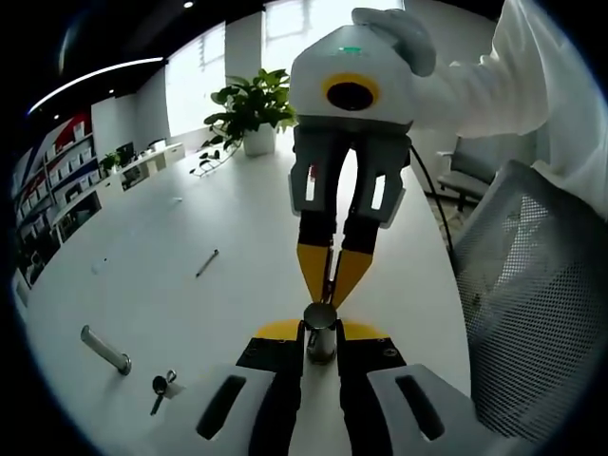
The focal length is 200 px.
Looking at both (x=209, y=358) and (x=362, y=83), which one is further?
(x=209, y=358)

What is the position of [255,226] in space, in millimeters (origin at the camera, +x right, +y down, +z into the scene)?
(-97, -9, 309)

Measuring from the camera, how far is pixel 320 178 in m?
0.131

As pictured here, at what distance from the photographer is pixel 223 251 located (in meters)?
0.261

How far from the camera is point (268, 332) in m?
0.092

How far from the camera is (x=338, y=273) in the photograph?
13.0 cm

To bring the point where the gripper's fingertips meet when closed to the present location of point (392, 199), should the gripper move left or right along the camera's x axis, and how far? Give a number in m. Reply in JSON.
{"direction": "right", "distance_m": 0.046}

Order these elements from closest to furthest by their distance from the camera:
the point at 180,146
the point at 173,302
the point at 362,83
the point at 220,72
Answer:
the point at 362,83 < the point at 173,302 < the point at 220,72 < the point at 180,146

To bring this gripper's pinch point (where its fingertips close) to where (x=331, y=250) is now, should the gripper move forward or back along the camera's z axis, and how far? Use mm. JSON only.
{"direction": "forward", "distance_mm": 19}

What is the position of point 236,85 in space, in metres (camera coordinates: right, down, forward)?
(-0.299, -0.548, 0.556)

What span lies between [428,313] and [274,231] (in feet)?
0.772

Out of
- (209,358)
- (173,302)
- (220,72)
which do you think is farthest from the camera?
(220,72)

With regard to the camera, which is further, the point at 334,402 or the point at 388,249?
the point at 388,249

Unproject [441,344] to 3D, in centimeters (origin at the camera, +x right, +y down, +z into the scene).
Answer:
(11.6, 10.4, 13.8)

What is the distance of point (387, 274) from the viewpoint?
21.9 cm

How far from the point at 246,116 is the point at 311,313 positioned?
713mm

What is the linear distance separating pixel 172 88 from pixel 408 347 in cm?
457.5

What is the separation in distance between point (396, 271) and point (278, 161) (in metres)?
0.547

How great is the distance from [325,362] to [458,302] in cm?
15.6

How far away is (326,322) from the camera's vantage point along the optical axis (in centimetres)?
10.8

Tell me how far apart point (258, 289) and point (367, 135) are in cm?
18.2

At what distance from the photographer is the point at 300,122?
11.9 cm

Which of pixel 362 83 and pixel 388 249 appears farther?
pixel 388 249

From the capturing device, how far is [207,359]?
13.5cm

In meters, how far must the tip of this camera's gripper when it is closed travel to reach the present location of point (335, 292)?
0.026

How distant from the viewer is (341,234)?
11.24 inches

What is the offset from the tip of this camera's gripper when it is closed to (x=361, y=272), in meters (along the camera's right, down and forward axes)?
(0.026, -0.032, 0.012)
